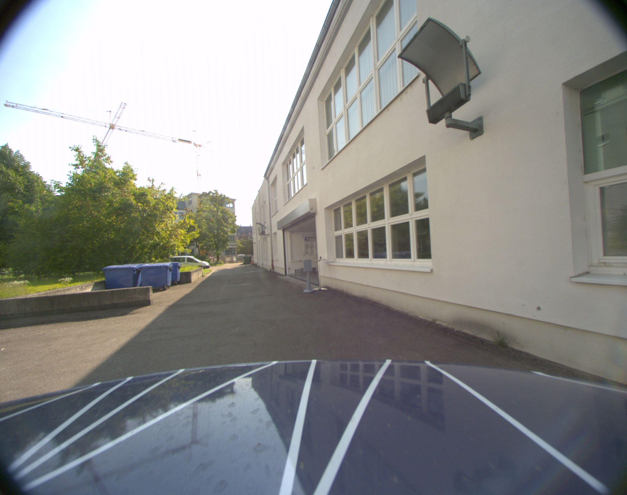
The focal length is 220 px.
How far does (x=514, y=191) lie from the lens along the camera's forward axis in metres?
2.73

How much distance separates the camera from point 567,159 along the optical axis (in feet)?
7.56

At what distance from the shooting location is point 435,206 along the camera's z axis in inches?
150

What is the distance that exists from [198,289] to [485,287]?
480 inches

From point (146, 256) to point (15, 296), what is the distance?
9140 millimetres

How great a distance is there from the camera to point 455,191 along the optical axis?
11.4ft

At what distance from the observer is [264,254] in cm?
2422

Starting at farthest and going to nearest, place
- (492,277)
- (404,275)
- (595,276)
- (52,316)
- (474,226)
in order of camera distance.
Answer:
(52,316) > (404,275) > (474,226) > (492,277) > (595,276)

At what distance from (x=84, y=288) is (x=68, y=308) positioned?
3598 mm

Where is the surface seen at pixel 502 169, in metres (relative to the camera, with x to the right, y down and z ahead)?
(2.44, -1.05, 2.86)

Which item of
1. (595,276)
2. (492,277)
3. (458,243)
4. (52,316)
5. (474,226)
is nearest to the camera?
(595,276)

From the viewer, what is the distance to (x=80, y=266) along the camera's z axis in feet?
41.3

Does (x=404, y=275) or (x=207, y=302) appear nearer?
(x=404, y=275)

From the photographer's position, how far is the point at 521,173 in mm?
2650

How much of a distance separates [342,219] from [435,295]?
14.5ft

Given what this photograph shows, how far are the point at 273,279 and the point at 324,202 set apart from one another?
8.18m

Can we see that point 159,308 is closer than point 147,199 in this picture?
Yes

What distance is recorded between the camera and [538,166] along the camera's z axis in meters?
2.51

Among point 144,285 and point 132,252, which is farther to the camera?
point 132,252

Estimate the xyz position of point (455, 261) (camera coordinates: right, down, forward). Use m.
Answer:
(2.25, 0.18, 3.51)

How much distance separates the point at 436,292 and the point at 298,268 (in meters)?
12.1

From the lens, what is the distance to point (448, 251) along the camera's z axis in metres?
3.63

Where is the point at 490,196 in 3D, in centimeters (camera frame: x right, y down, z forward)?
(240, -73, 300)
